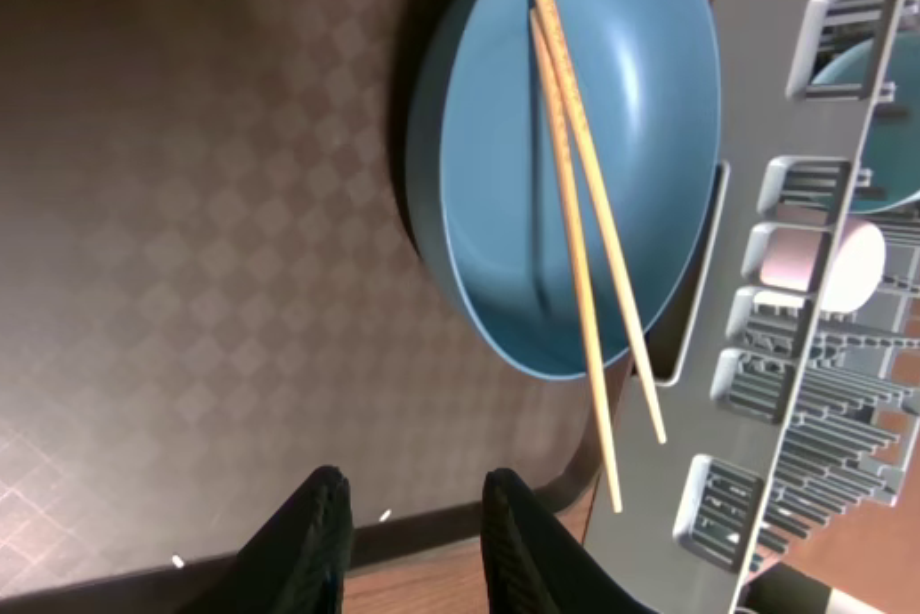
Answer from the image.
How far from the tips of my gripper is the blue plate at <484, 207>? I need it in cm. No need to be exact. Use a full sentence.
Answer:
The straight-line distance between the gripper tips and the blue plate at <484, 207> is 20 centimetres.
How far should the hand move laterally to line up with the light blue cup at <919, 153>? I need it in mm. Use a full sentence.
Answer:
Seen from the wrist camera, the light blue cup at <919, 153> is offset from the fingertips by 321 millimetres to the right.
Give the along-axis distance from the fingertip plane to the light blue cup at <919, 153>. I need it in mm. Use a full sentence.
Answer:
The forward distance from the fingertips along the gripper's axis to the light blue cup at <919, 153> is 294 millimetres.
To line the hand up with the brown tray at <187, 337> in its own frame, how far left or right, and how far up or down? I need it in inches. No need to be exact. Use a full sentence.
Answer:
The sideways and vertical offset from the gripper's axis to the brown tray at <187, 337> is 3 inches to the left and 1 inch down.
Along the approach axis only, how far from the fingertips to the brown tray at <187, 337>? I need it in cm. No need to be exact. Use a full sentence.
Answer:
For the fingertips to be even with the brown tray at <187, 337>, the arm must advance 10 centimetres.
